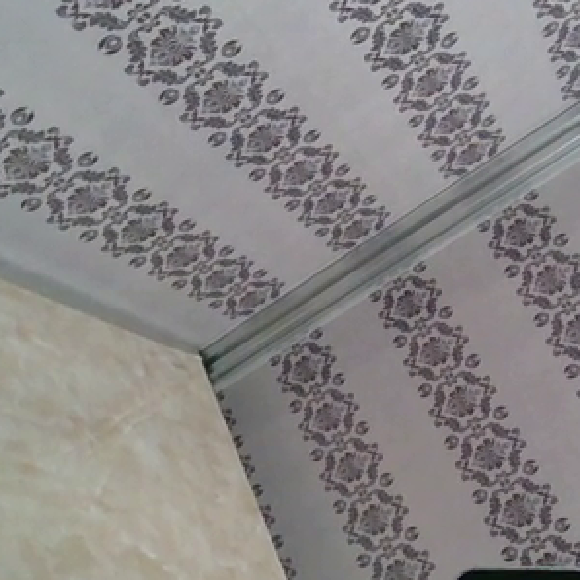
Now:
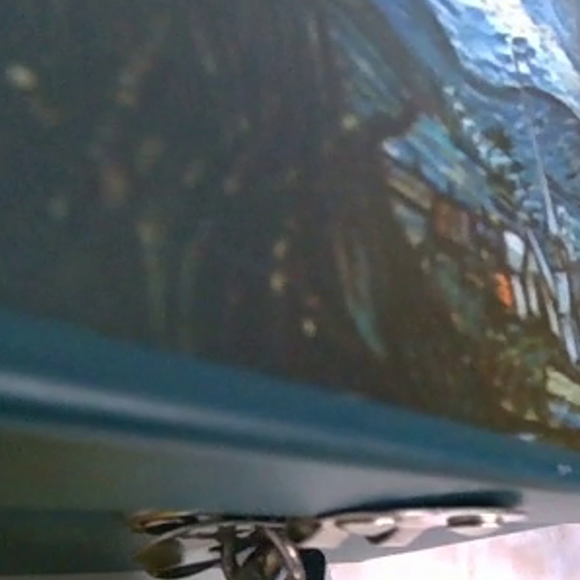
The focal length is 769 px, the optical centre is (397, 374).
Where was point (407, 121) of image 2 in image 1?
out of view
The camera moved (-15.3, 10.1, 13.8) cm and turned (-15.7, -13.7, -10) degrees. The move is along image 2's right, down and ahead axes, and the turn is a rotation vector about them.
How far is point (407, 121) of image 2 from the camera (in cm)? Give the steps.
Same point in image 1: out of view, so can't triangulate
Depth ≈ 6.0 cm
